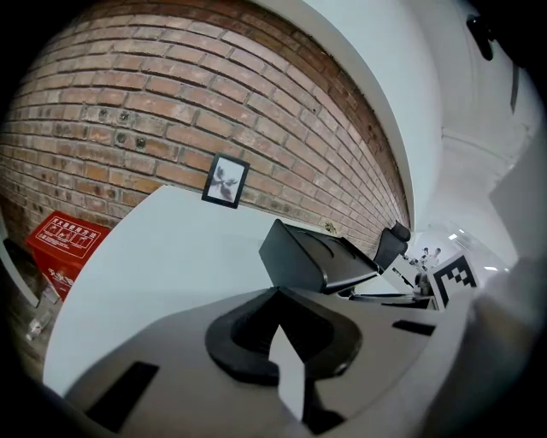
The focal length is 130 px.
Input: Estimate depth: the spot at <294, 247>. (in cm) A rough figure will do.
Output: 17 cm
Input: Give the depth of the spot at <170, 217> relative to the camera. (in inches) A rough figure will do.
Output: 8 in
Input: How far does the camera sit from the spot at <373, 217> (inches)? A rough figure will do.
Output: 37 in
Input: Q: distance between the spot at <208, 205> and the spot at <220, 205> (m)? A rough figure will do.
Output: 0.04 m
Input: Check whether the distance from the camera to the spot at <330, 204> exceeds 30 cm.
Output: yes
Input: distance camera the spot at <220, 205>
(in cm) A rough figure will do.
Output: 37 cm
